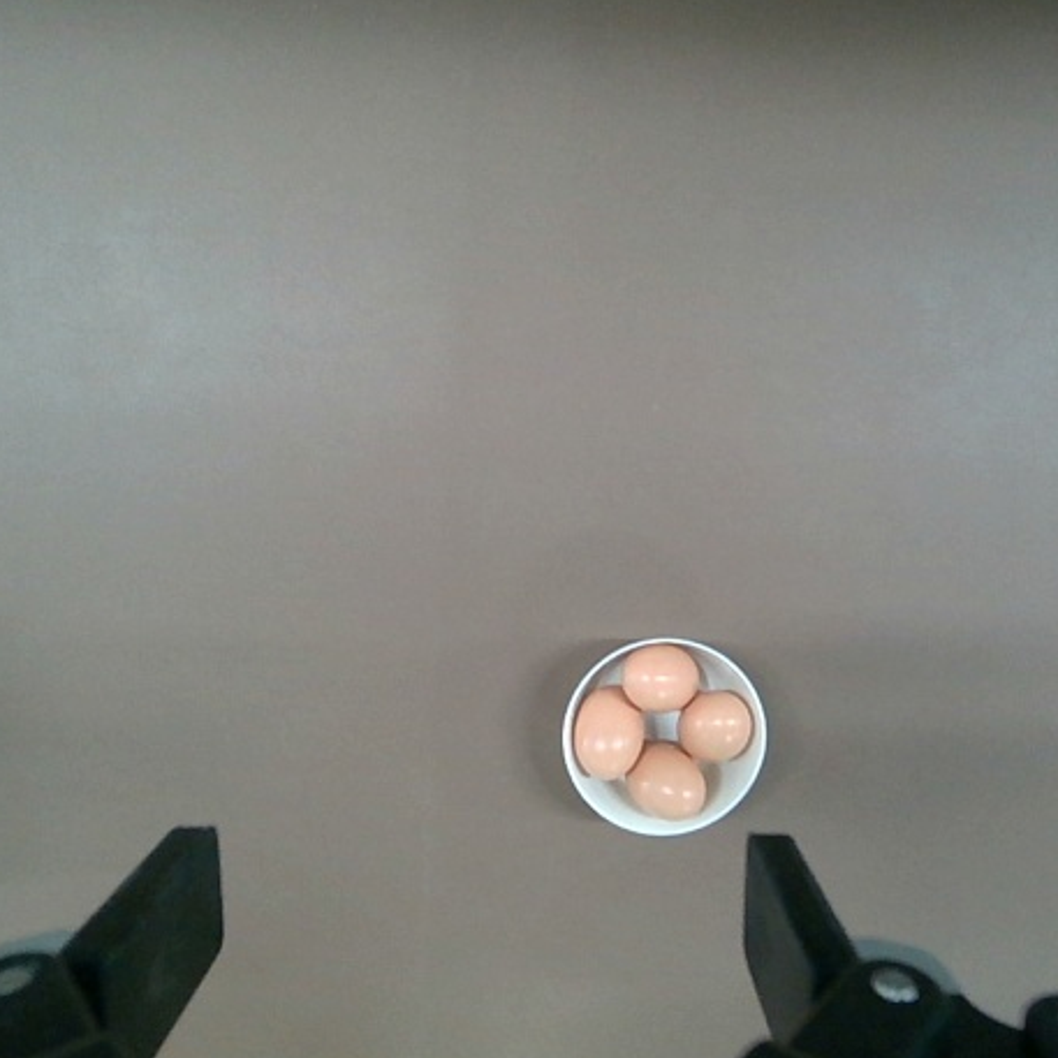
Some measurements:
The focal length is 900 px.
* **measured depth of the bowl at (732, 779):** 0.530 metres
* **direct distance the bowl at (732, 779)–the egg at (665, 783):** 0.049 metres
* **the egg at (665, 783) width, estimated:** 0.043 metres
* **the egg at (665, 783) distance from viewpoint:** 0.507 metres
